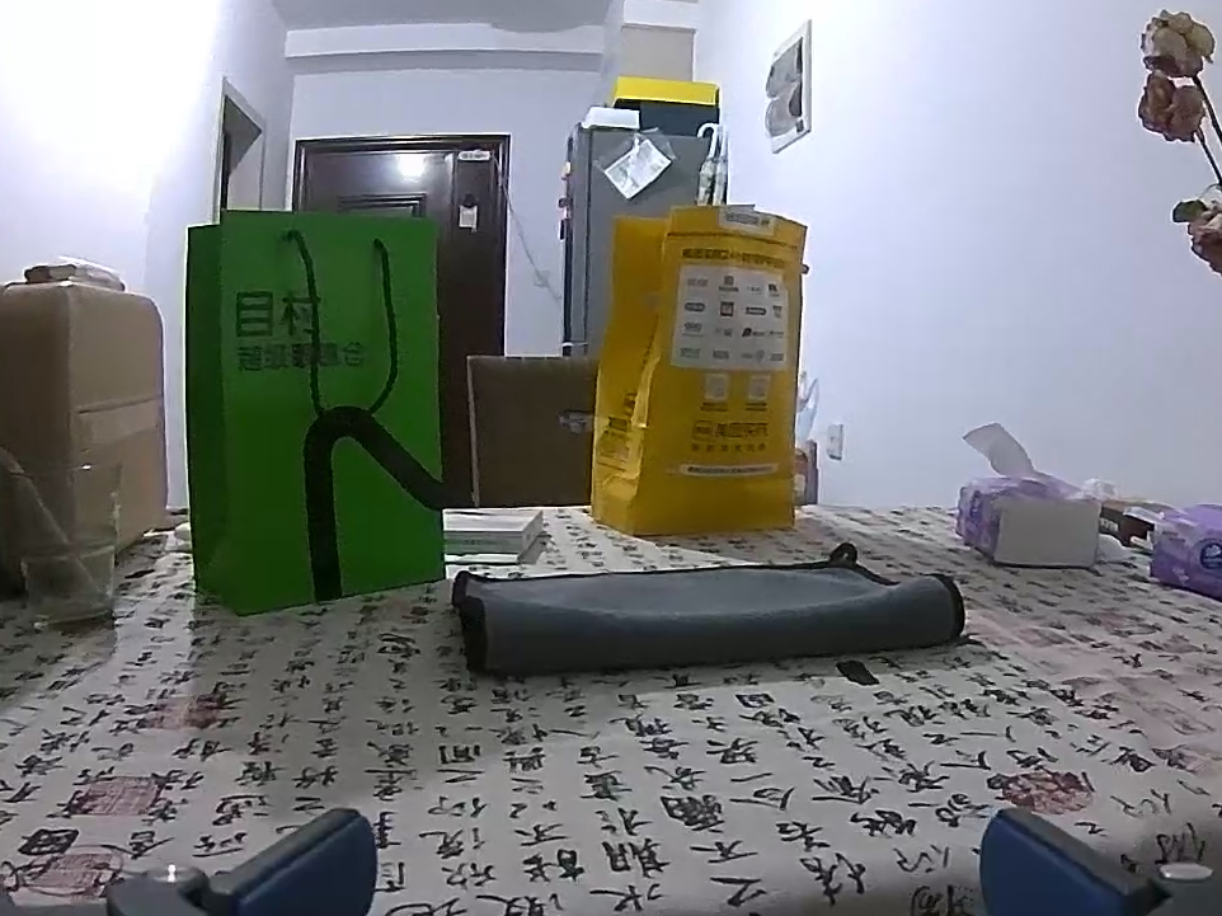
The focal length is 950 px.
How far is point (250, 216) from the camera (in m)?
0.547
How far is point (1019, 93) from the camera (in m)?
1.415
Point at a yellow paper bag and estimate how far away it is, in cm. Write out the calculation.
Position in the image: (696, 404)
Opposite edges: (600, 367), (795, 375)
Size in pixels = √((795 − 600)² + (375 − 367)²) = 195 px
Physical size ≈ 19.2 cm
Depth = focal length × physical size ÷ size in pixels = 950 × 19.2 ÷ 195 = 93.5 cm
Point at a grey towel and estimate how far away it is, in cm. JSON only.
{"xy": [548, 611], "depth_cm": 49.8}
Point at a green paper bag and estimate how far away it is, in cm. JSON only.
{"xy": [308, 313], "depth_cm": 58.7}
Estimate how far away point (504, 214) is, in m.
4.732
